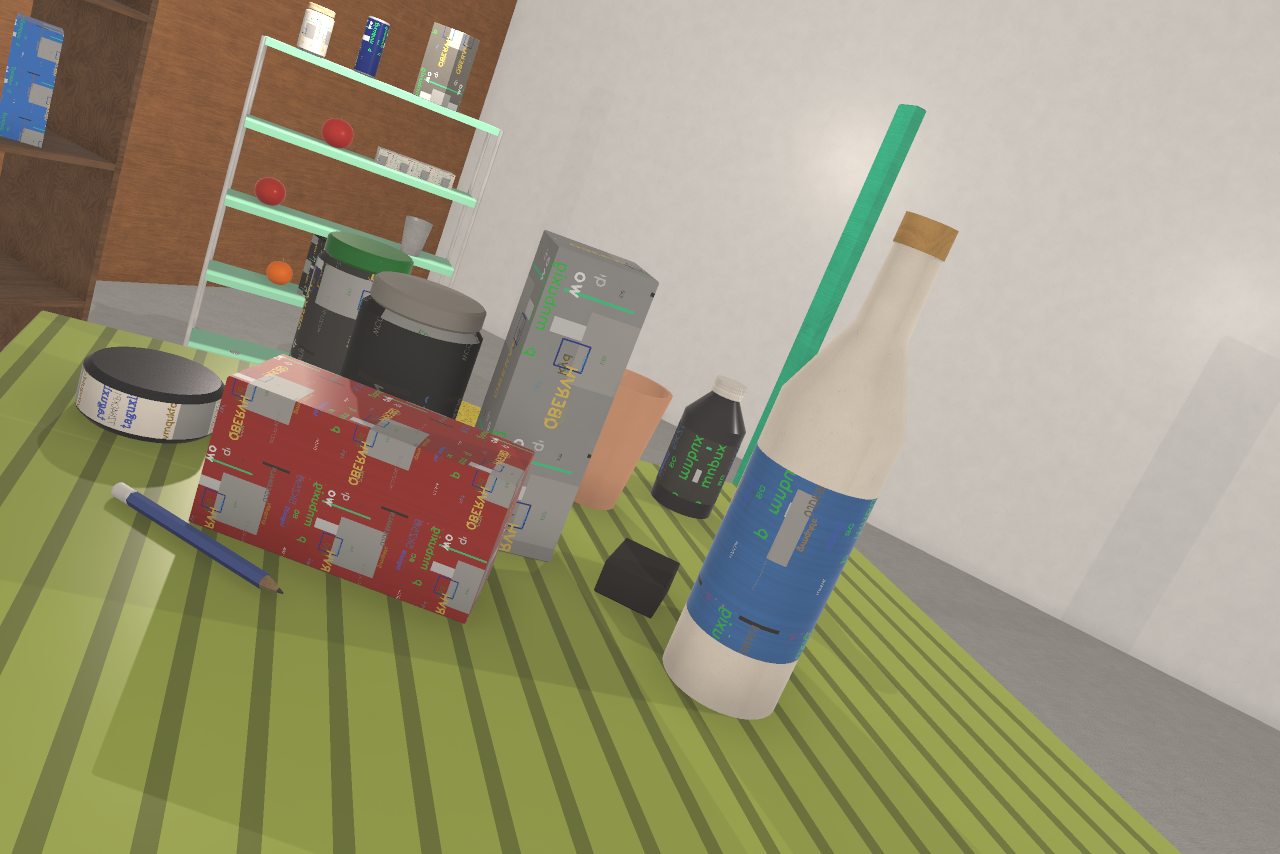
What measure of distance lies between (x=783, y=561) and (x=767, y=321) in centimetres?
354.1

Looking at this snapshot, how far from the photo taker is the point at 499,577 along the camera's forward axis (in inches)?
22.93

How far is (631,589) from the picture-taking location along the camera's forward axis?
60.7 cm

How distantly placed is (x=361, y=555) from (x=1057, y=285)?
3.536 m

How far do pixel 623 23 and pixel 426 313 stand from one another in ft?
12.936

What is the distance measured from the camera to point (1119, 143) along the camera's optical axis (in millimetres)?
3371

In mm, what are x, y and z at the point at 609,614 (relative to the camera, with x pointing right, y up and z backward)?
(-20, -123, -592)

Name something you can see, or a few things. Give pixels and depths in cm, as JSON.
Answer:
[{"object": "pencil", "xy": [195, 537], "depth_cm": 48.1}, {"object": "can", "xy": [149, 395], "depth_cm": 56.1}]

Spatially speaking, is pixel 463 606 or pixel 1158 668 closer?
pixel 463 606

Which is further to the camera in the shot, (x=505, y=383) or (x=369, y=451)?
(x=505, y=383)

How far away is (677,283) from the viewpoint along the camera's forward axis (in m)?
4.120

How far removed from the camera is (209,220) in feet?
10.983

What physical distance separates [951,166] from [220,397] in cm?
352.5

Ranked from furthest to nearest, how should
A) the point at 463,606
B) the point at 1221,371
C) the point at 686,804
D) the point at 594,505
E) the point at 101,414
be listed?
the point at 1221,371 > the point at 594,505 > the point at 101,414 > the point at 463,606 > the point at 686,804

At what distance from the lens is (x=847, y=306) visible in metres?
3.826

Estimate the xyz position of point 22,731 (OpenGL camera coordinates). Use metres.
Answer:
(-0.228, -0.112, -0.333)

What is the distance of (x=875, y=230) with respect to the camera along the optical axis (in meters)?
3.750

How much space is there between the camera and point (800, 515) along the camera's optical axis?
497 millimetres
